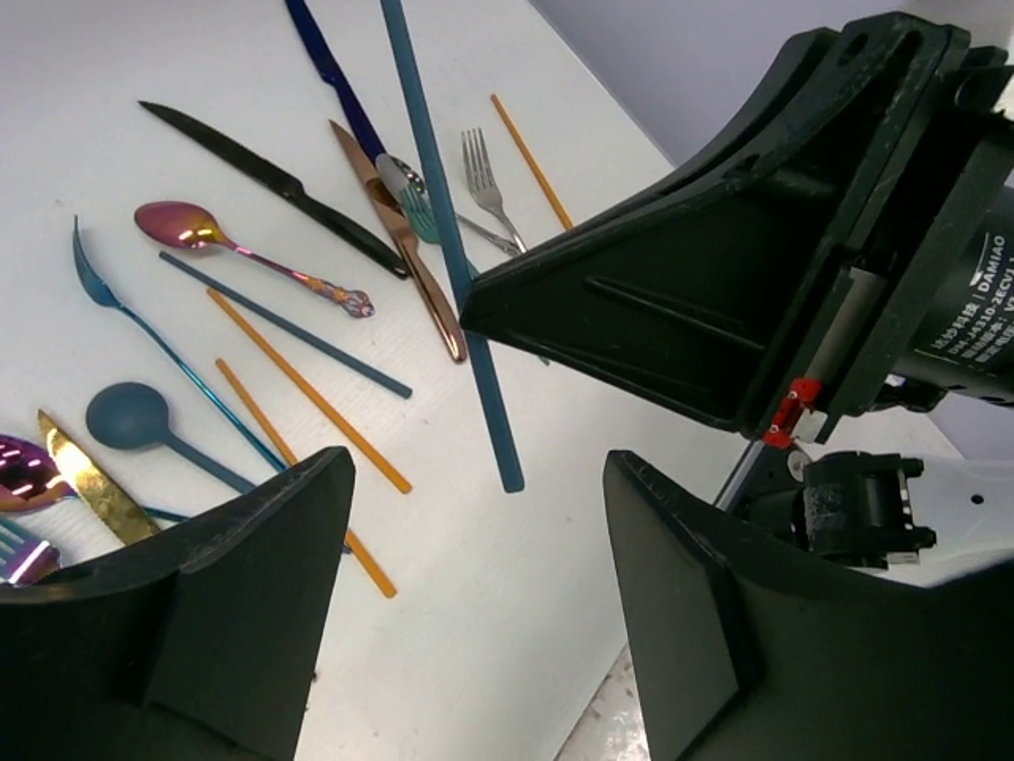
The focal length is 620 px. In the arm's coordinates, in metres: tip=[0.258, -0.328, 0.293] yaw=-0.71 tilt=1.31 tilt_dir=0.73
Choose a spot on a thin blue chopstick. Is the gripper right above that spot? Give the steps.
Thin blue chopstick: pixel (512, 479)
Where the gripper would land: (299, 571)
Offset right in the image: about 0.025 m
Offset up in the image: about 0.006 m
Image right, in the arm's axes = (cos(yaw), sin(yaw)) = (cos(-0.71), sin(-0.71)) = (0.758, -0.652)
Image up, in the arm's axes = (-sin(yaw), cos(yaw)) = (0.652, 0.758)
Move = offset right * image right + offset up * image up = 0.025 * (0.758, -0.652) + 0.006 * (0.652, 0.758) = (0.023, -0.012) m
Target = tip + move = (0.258, -0.328) + (0.023, -0.012) = (0.281, -0.340) m
Length of the move = sqrt(0.023^2 + (-0.012)^2) = 0.026 m
Lined up (within 0.02 m)? 0.026 >= 0.02, so no
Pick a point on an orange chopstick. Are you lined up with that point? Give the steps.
Orange chopstick: pixel (259, 340)
Where the gripper would land: (299, 571)
Offset right in the image: about -0.045 m
Offset up in the image: about 0.143 m
Image right, in the arm's axes = (cos(yaw), sin(yaw)) = (cos(-0.71), sin(-0.71)) = (0.758, -0.652)
Image up, in the arm's axes = (-sin(yaw), cos(yaw)) = (0.652, 0.758)
Move = offset right * image right + offset up * image up = -0.045 * (0.758, -0.652) + 0.143 * (0.652, 0.758) = (0.059, 0.138) m
Target = tip + move = (0.258, -0.328) + (0.059, 0.138) = (0.317, -0.190) m
Length of the move = sqrt(0.059^2 + 0.138^2) = 0.150 m
Lined up (within 0.02 m)? 0.150 >= 0.02, so no
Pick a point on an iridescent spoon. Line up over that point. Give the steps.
Iridescent spoon: pixel (181, 225)
Where the gripper would land: (299, 571)
Offset right in the image: about -0.105 m
Offset up in the image: about 0.206 m
Image right, in the arm's axes = (cos(yaw), sin(yaw)) = (cos(-0.71), sin(-0.71)) = (0.758, -0.652)
Image up, in the arm's axes = (-sin(yaw), cos(yaw)) = (0.652, 0.758)
Move = offset right * image right + offset up * image up = -0.105 * (0.758, -0.652) + 0.206 * (0.652, 0.758) = (0.055, 0.225) m
Target = tip + move = (0.258, -0.328) + (0.055, 0.225) = (0.313, -0.103) m
Length of the move = sqrt(0.055^2 + 0.225^2) = 0.232 m
Lined up already (within 0.02 m)? 0.232 >= 0.02, so no
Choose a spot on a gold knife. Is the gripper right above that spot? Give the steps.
Gold knife: pixel (371, 186)
Where the gripper would land: (299, 571)
Offset right in the image: about 0.014 m
Offset up in the image: about 0.285 m
Image right, in the arm's axes = (cos(yaw), sin(yaw)) = (cos(-0.71), sin(-0.71)) = (0.758, -0.652)
Image up, in the arm's axes = (-sin(yaw), cos(yaw)) = (0.652, 0.758)
Move = offset right * image right + offset up * image up = 0.014 * (0.758, -0.652) + 0.285 * (0.652, 0.758) = (0.196, 0.207) m
Target = tip + move = (0.258, -0.328) + (0.196, 0.207) = (0.454, -0.121) m
Length of the move = sqrt(0.196^2 + 0.207^2) = 0.285 m
Lined up (within 0.02 m)? 0.285 >= 0.02, so no
